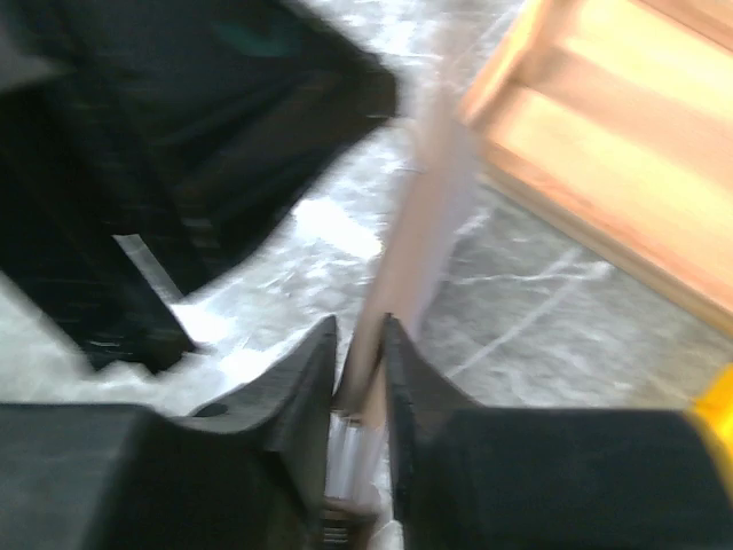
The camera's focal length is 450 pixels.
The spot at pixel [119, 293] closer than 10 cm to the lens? Yes.
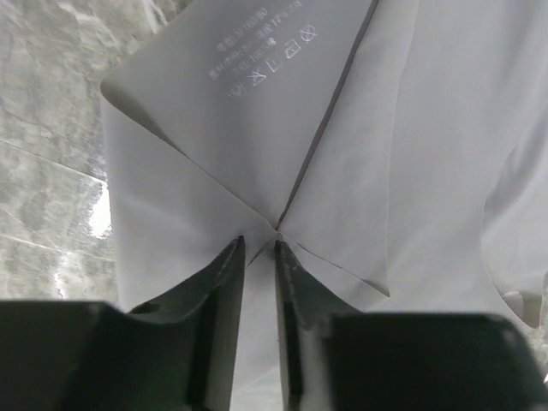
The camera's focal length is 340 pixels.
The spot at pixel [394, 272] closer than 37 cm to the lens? Yes.
